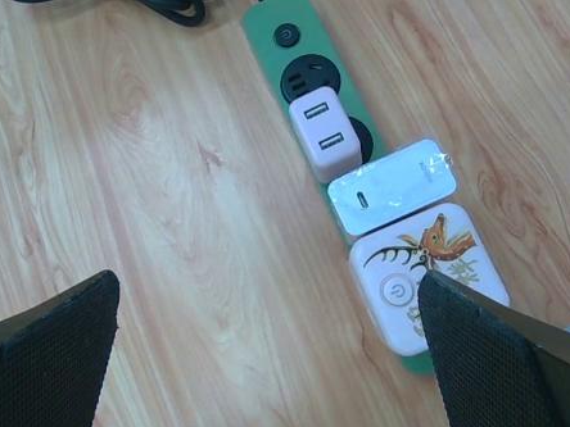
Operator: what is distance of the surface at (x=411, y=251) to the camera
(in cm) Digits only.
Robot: 22.2
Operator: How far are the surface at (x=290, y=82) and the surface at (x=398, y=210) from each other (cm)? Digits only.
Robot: 12.0
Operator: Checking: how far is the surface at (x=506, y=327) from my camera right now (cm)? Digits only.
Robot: 10.0
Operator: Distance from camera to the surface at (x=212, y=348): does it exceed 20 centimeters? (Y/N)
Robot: Y
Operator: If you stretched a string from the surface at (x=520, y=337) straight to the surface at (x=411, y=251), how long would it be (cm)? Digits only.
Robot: 12.8
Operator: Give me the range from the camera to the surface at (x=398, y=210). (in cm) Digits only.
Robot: 22.9
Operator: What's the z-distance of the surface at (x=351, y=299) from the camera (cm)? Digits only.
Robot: 31.0
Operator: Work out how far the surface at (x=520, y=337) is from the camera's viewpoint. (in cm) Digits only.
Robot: 9.5
